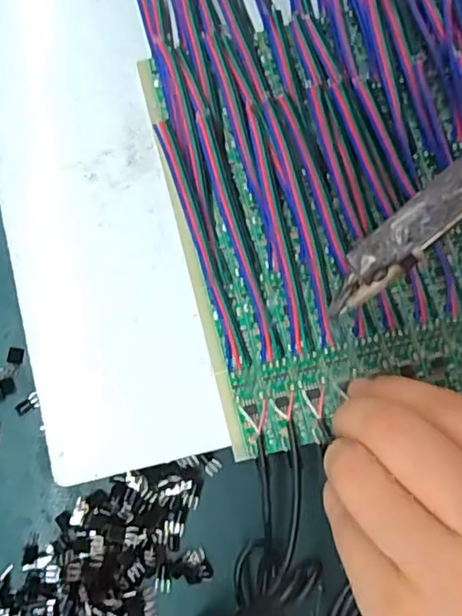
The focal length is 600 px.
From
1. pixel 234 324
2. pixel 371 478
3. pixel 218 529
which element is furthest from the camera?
pixel 218 529

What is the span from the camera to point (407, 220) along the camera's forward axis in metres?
0.189

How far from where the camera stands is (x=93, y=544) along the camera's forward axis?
0.246 metres

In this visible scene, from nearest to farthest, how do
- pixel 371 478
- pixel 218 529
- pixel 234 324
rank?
pixel 371 478
pixel 234 324
pixel 218 529

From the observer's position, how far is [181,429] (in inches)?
8.99

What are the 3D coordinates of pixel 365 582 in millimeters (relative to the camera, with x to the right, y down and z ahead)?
(37, 75, 174)

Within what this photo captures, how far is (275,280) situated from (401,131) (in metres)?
0.079

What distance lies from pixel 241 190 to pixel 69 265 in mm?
74

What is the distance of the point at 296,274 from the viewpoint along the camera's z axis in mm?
234

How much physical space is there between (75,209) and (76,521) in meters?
0.128

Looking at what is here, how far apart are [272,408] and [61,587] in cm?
11.4

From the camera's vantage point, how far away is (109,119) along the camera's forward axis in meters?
0.236

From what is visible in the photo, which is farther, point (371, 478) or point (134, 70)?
point (134, 70)

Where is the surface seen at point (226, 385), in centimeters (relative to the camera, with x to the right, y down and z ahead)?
(-0.2, 2.8, 22.8)

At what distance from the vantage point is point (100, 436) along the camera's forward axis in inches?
8.84

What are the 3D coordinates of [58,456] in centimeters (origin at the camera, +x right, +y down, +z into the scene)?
(-6.4, 5.4, 22.1)

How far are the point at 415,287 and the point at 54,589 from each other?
188 mm

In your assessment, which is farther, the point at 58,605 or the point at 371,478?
the point at 58,605

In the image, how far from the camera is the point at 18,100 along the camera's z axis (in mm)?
237

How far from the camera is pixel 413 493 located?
166mm

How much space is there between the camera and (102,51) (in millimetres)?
240

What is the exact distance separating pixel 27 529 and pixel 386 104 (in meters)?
0.228
